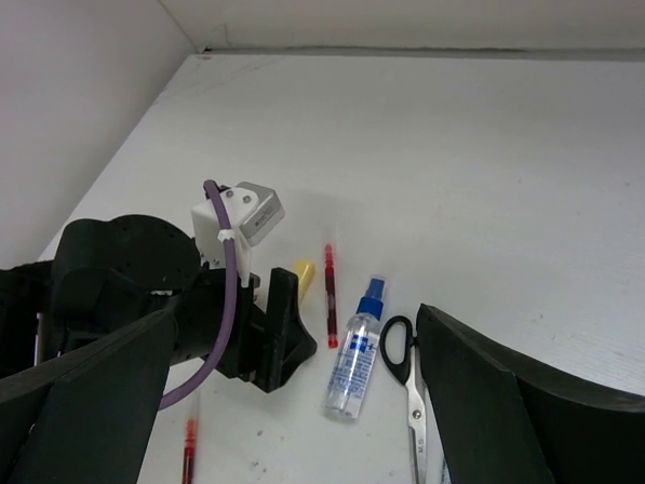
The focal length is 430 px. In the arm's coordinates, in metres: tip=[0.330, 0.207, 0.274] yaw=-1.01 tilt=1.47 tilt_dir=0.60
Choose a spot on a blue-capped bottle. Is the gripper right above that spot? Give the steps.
Blue-capped bottle: at (347, 386)
Going straight down, the gripper lands at: (428, 443)
Offset right in the image ≈ -0.056 m
Offset up in the image ≈ 0.046 m
Image right, in the arm's axes = (cos(yaw), sin(yaw)) = (cos(-1.01), sin(-1.01)) = (0.532, -0.847)
Image up, in the arm's axes = (-sin(yaw), cos(yaw)) = (0.847, 0.532)
Move = offset right × image right + offset up × image up = -0.056 × (0.532, -0.847) + 0.046 × (0.847, 0.532) = (0.009, 0.072) m
Goal = tip + move = (0.330, 0.207) + (0.009, 0.072) = (0.339, 0.279) m
Distance to move = √(0.009² + 0.072²) = 0.073 m
Lined up (within 0.02 m)? 0.073 ≥ 0.02, so no
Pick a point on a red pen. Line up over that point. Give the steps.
Red pen: at (333, 339)
Going straight down, the gripper lands at: (428, 443)
Offset right in the image ≈ -0.074 m
Offset up in the image ≈ 0.098 m
Image right, in the arm's axes = (cos(yaw), sin(yaw)) = (cos(-1.01), sin(-1.01)) = (0.532, -0.847)
Image up, in the arm's axes = (-sin(yaw), cos(yaw)) = (0.847, 0.532)
Move = offset right × image right + offset up × image up = -0.074 × (0.532, -0.847) + 0.098 × (0.847, 0.532) = (0.044, 0.115) m
Goal = tip + move = (0.330, 0.207) + (0.044, 0.115) = (0.374, 0.322) m
Distance to move = √(0.044² + 0.115²) = 0.123 m
Already lined up (within 0.02 m)? 0.123 ≥ 0.02, so no
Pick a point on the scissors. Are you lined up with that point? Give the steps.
Scissors: at (407, 373)
Going straight down, the gripper lands at: (428, 443)
Offset right in the image ≈ -0.008 m
Offset up in the image ≈ 0.056 m
Image right, in the arm's axes = (cos(yaw), sin(yaw)) = (cos(-1.01), sin(-1.01)) = (0.532, -0.847)
Image up, in the arm's axes = (-sin(yaw), cos(yaw)) = (0.847, 0.532)
Move = offset right × image right + offset up × image up = -0.008 × (0.532, -0.847) + 0.056 × (0.847, 0.532) = (0.043, 0.037) m
Goal = tip + move = (0.330, 0.207) + (0.043, 0.037) = (0.373, 0.244) m
Distance to move = √(0.043² + 0.037²) = 0.057 m
Lined up (within 0.02 m)? 0.057 ≥ 0.02, so no
